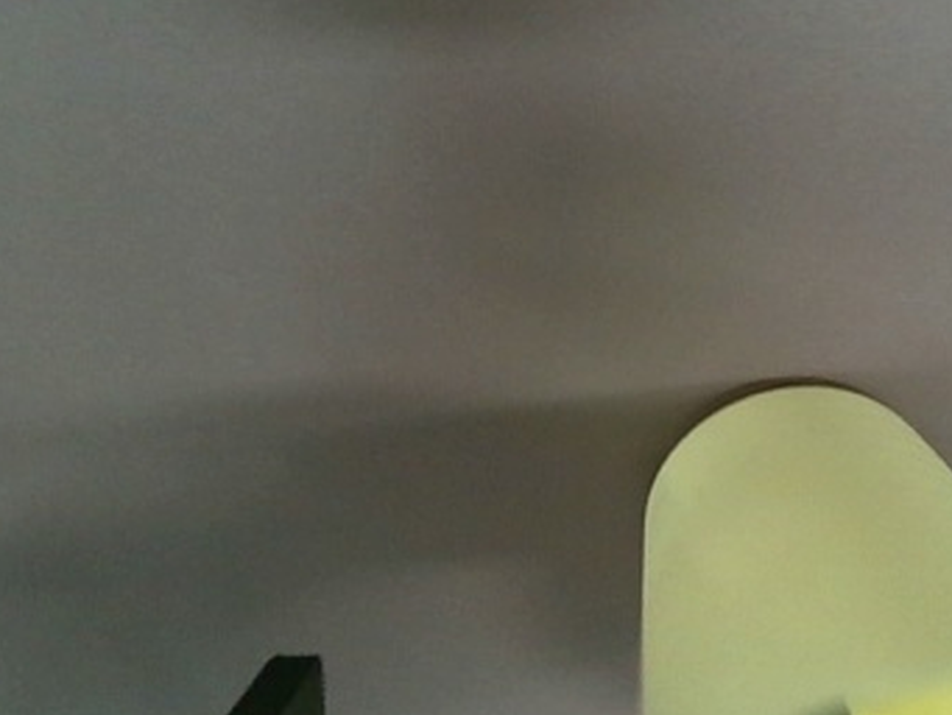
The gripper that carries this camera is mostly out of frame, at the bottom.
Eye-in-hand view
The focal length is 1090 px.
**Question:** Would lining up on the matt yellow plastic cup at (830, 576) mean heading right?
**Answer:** yes

